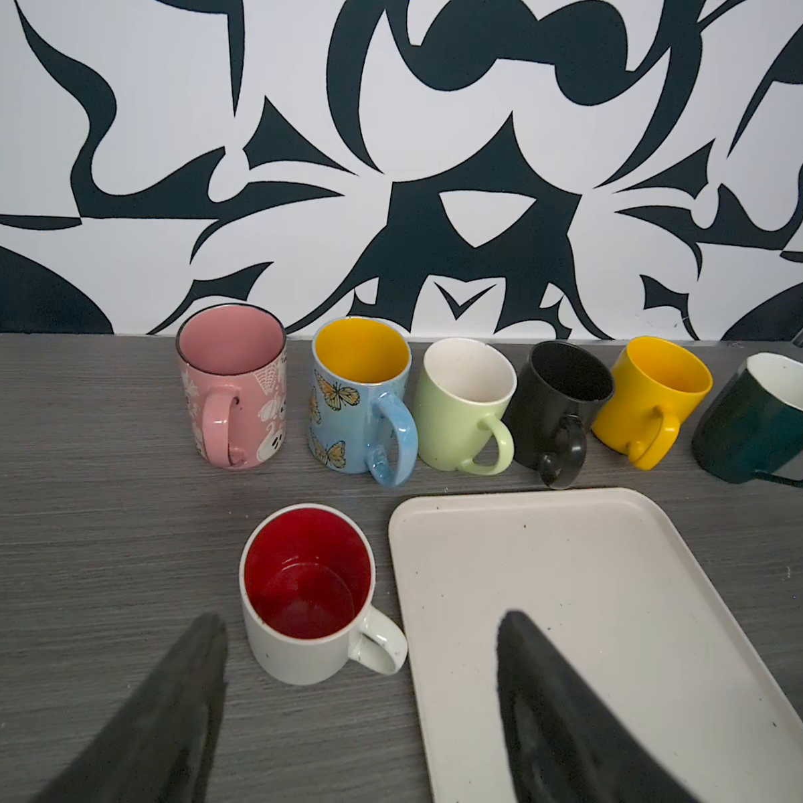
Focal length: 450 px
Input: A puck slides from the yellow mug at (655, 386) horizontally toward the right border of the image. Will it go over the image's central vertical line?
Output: no
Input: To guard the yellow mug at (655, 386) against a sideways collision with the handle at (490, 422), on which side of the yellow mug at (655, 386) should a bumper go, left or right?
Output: left
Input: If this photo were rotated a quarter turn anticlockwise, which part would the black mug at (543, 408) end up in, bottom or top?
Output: top
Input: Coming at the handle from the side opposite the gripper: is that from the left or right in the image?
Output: right
